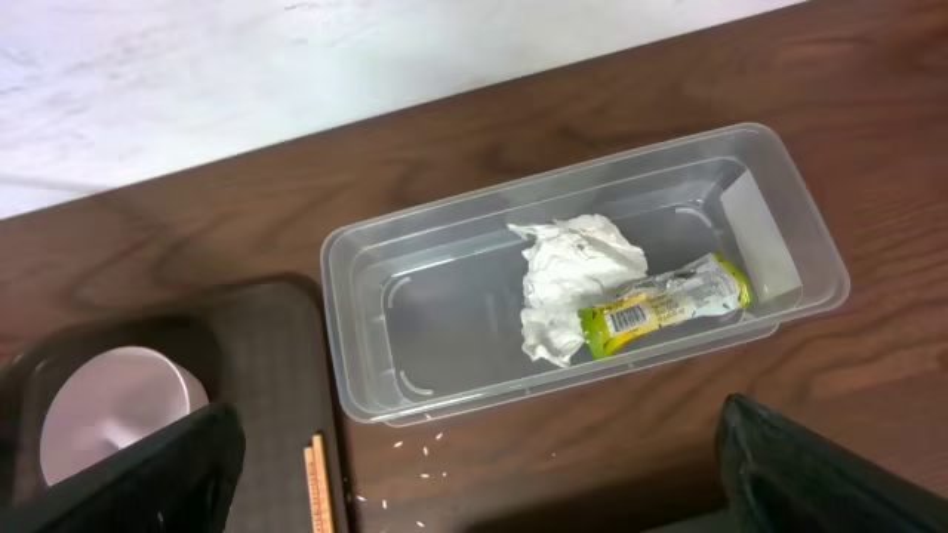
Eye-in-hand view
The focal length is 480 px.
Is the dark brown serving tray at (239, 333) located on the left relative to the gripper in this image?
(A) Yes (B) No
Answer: A
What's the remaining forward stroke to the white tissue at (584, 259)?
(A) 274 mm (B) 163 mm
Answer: A
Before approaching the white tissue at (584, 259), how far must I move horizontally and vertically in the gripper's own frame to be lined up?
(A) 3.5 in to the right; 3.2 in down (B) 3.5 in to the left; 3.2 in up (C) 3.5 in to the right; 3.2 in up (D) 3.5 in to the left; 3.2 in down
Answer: A
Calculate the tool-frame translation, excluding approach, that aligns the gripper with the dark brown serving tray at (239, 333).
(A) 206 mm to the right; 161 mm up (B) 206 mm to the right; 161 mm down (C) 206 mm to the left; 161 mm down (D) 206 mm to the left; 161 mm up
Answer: C
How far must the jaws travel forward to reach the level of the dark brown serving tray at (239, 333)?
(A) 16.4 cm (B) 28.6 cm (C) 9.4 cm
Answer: B
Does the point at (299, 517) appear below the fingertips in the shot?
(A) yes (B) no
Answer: A
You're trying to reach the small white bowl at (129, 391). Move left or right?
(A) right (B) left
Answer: B
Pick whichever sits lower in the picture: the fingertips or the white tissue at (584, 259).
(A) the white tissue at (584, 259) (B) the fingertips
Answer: B
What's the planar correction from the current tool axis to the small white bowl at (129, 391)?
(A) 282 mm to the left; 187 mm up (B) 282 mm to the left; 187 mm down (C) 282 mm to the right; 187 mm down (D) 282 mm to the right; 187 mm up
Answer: B
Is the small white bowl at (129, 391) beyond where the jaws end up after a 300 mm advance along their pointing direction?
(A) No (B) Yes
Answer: A
